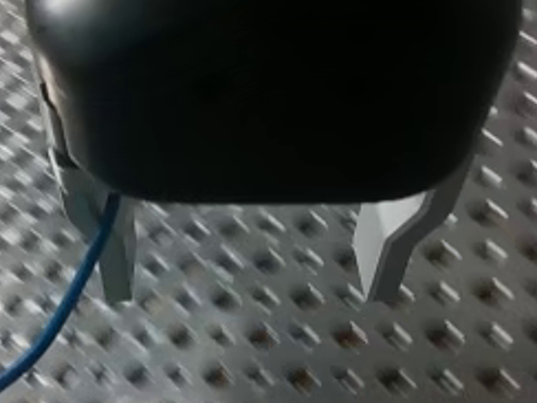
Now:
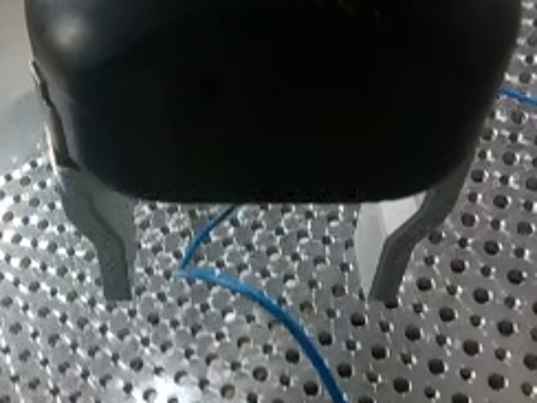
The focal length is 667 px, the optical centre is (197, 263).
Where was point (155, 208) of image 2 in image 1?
out of view
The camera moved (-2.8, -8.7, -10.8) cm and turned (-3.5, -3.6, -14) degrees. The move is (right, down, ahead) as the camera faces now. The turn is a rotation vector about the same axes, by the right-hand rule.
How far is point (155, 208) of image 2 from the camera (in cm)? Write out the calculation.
Same point in image 1: out of view, so can't triangulate
Estimated depth ≈ 42.7 cm
